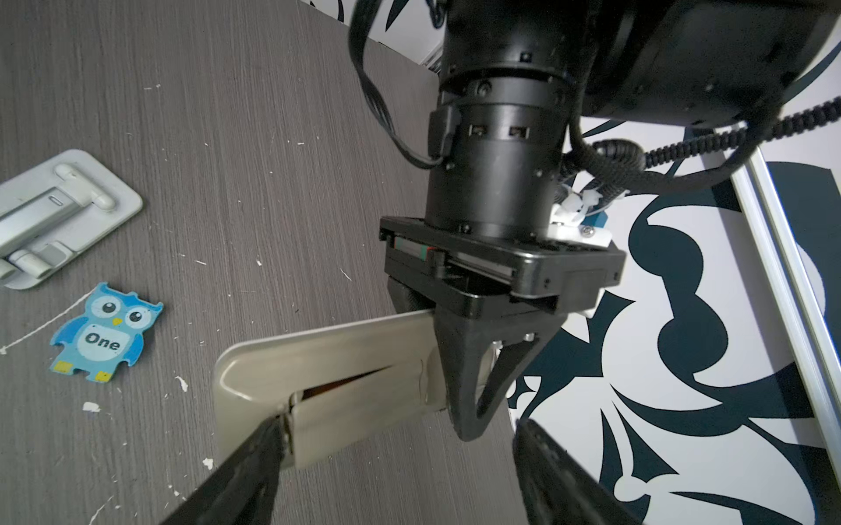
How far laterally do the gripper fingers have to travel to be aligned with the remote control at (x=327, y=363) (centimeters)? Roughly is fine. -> left 3 cm
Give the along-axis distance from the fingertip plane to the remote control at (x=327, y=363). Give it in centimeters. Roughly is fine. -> 2 cm
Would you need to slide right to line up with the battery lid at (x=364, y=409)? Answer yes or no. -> no
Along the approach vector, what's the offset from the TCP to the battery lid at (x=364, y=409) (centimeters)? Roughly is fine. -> 2 cm
